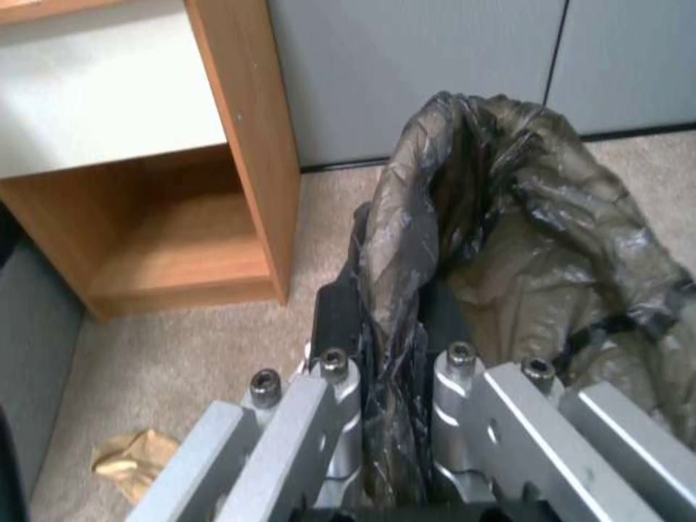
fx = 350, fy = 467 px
point column 335, row 158 observed depth: 87 centimetres.
point column 235, row 371–point column 322, row 234 distance: 28 centimetres.
range to point column 322, row 234: 76 centimetres.
point column 254, row 360 z-depth: 61 centimetres.
depth to point column 369, row 84: 76 centimetres.
depth reading for point column 235, row 371: 60 centimetres.
estimated depth of point column 51, row 364: 61 centimetres.
